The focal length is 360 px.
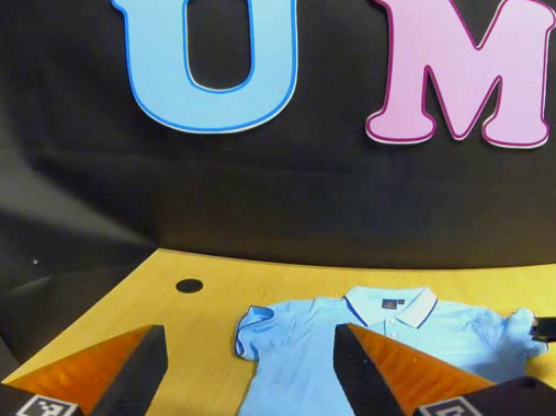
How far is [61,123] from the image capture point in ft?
1.90

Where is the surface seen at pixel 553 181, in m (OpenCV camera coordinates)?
(0.534, -0.040, 0.525)

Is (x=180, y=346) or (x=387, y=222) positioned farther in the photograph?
(x=387, y=222)

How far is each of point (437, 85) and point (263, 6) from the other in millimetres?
306

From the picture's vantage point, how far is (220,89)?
1.710 feet

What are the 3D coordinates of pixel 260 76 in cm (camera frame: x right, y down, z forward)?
(-2.5, -23.1, 50.6)

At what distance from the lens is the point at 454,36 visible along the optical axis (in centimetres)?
43.8

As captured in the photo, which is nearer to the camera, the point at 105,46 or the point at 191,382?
the point at 191,382

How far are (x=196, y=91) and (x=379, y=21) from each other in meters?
0.32

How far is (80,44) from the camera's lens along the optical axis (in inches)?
19.70

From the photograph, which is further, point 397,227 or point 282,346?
point 397,227

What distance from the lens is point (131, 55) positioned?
0.50m

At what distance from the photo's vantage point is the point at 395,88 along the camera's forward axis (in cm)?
49.2

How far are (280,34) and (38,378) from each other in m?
0.54

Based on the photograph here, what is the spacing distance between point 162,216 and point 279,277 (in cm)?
27.8

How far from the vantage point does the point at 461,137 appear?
1.688 ft

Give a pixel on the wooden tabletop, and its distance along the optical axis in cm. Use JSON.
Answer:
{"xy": [201, 385], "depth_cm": 40.4}

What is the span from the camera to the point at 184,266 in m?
0.73
